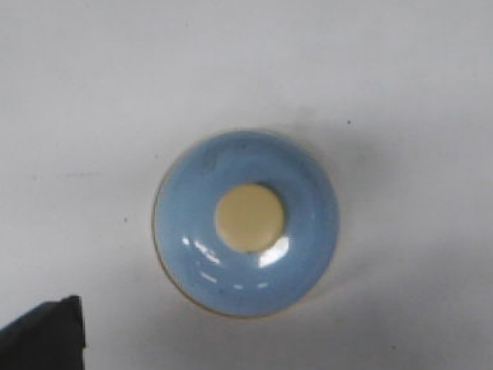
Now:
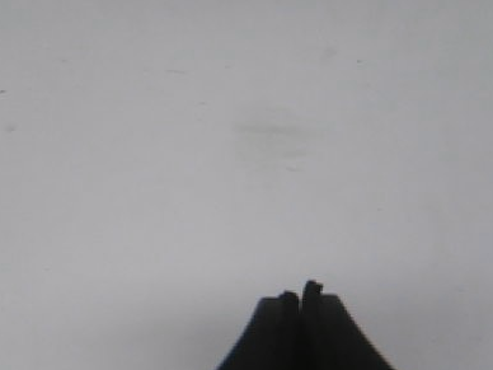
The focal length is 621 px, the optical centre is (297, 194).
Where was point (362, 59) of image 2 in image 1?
[358, 119]
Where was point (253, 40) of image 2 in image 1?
[198, 108]
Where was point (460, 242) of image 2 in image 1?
out of view
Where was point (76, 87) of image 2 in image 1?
out of view
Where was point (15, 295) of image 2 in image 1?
out of view
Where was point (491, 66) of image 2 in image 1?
out of view
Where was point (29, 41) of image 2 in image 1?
out of view
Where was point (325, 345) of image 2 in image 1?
on the gripper
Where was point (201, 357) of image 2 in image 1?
out of view
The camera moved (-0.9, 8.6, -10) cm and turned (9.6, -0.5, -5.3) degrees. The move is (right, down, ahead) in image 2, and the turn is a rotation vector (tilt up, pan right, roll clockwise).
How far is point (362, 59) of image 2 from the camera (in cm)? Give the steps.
Match in image 1: (358, 119)
Lens distortion: small
With the camera's turn undone = (358, 119) rotated by (-9.6, 0.5, 5.3) degrees = (365, 229)
Disparity in y = 229 − 59 = 170 px
Pixels from centre = 229 − 194 = 35 px
Depth = (focal length × move down − pixels from centre × move ahead) ÷ disparity = (621 × 8.6 − 35 × (-10)) ÷ 170 = (5340.6 − (-350)) ÷ 170 = 5690.6 ÷ 170 = 33.5 cm
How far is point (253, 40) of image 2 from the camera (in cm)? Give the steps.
Match in image 1: (198, 108)
Lens distortion: small
With the camera's turn undone = (198, 108) rotated by (-9.6, 0.5, 5.3) degrees = (208, 204)
Disparity in y = 204 − 40 = 164 px
Pixels from centre = 204 − 194 = 10 px
Depth = (focal length × move down − pixels from centre × move ahead) ÷ disparity = (621 × 8.6 − 10 × (-10)) ÷ 164 = (5340.6 − (-100)) ÷ 164 = 5440.6 ÷ 164 = 33.2 cm
